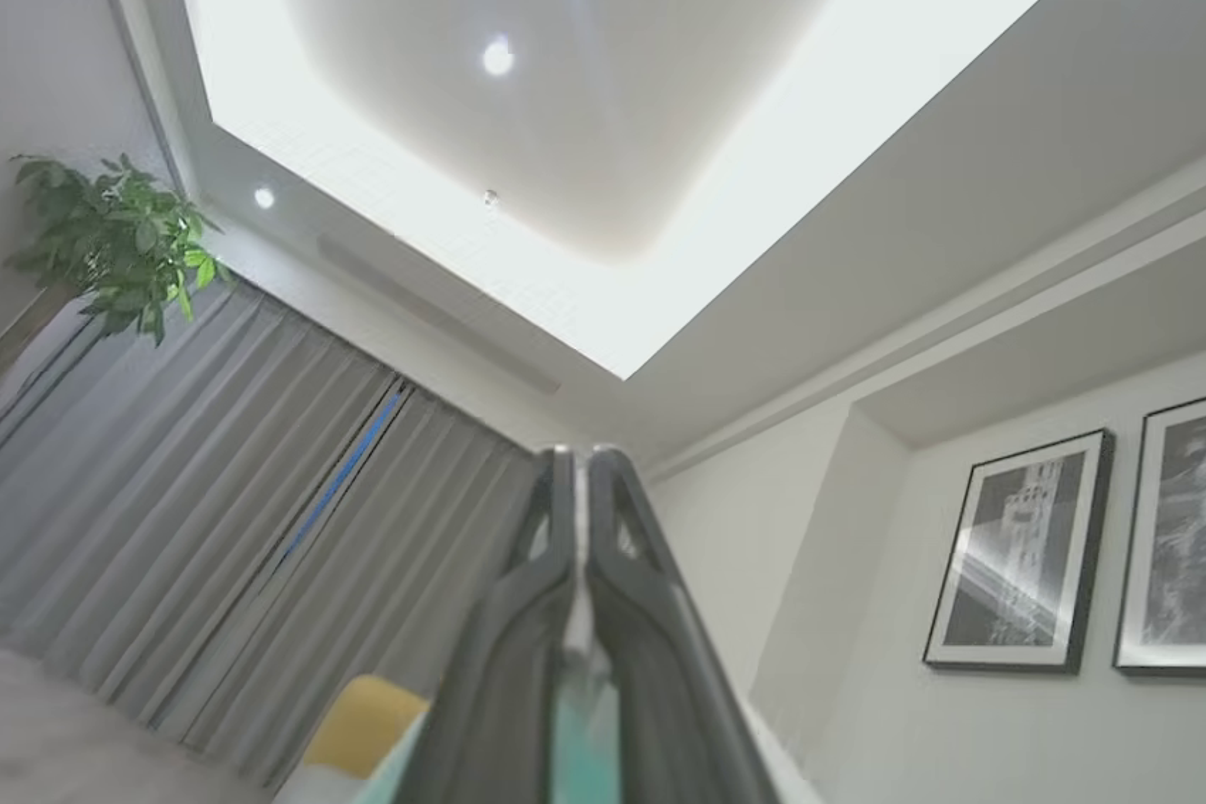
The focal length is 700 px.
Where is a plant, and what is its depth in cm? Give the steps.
Position in the image: (112, 250)
Edge pixels: (69, 287), (154, 177)
Apparent size = √((154 − 69)² + (287 − 177)²) = 139 px
Real size ≈ 57.3 cm
Distance = focal length × real size / apparent size = 700 × 57.3 / 139 = 288.6 cm
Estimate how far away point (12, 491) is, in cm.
311.6
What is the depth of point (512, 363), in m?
3.784
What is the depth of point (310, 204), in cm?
340.5
